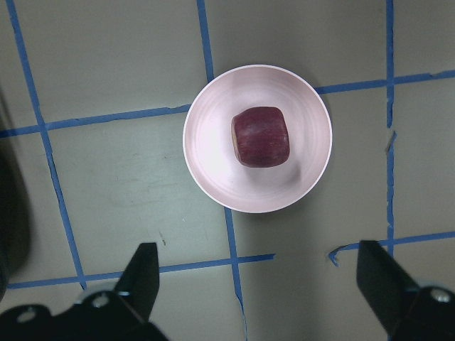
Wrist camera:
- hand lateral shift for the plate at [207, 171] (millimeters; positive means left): 54
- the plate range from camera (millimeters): 454
